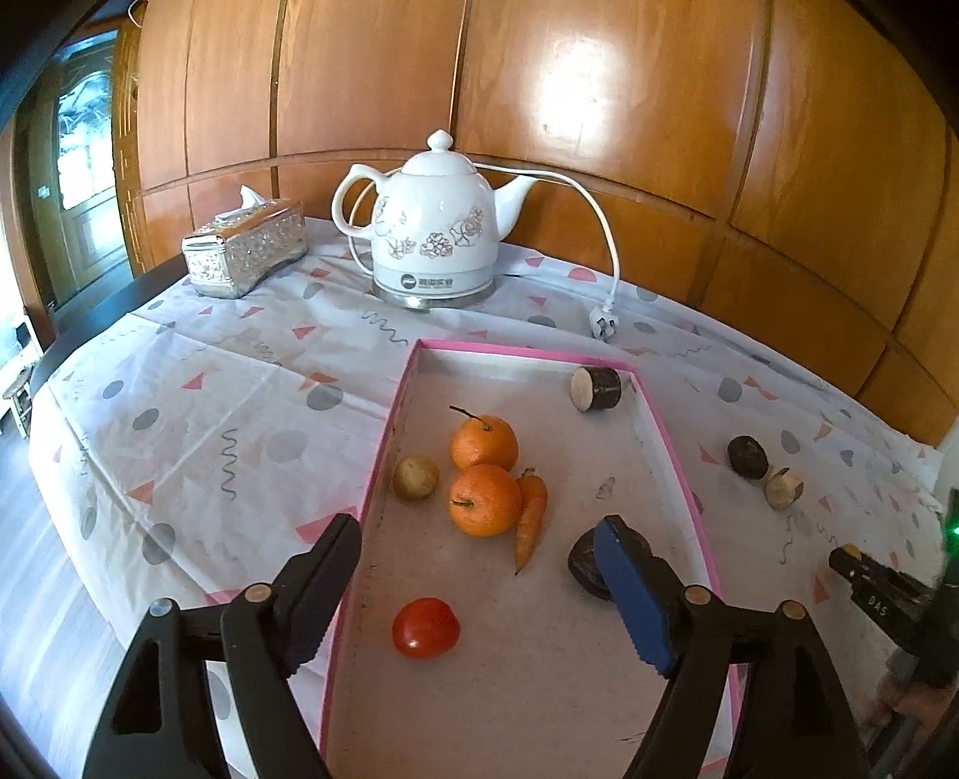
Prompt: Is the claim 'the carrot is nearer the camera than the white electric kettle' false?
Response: no

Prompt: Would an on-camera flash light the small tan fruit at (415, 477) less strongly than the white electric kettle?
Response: no

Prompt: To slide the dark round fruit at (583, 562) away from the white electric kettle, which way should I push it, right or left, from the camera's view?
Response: right

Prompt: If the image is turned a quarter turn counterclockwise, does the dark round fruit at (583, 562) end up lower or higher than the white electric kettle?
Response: higher

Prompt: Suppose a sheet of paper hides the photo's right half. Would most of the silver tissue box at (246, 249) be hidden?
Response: no

